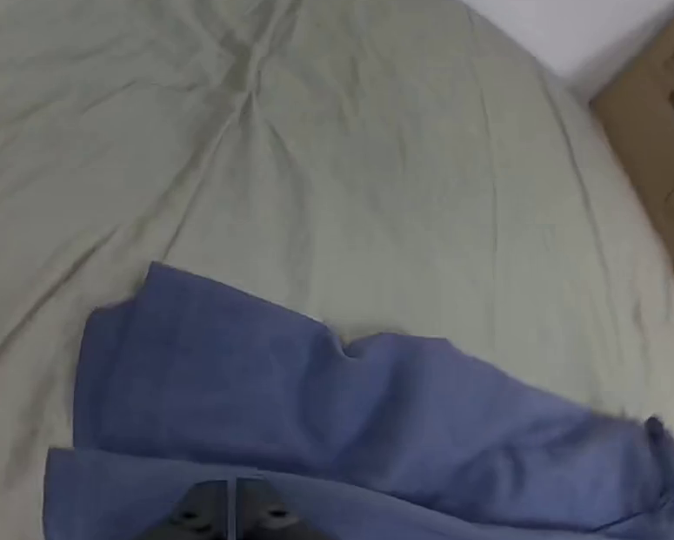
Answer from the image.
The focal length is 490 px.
<question>distance from the surface at (115, 169) to the surface at (254, 426) (meters)? Just the number.</question>
<answer>0.159</answer>
<question>distance from the surface at (389, 167) to the surface at (272, 164) (meters)? Just the number.</question>
<answer>0.120</answer>
<question>distance from the surface at (439, 108) to the surface at (496, 184) (meters)? Just the number.</question>
<answer>0.108</answer>
<question>How far into the scene is the surface at (115, 169), counting from the camera (meters)? Just the number.</question>
<answer>0.253</answer>
<question>Which is more close to camera, the surface at (496, 184) or the surface at (254, 426)?</question>
<answer>surface at (254, 426)</answer>
<question>farther from camera: the surface at (439, 108) than the surface at (241, 32)?</question>
<answer>yes</answer>
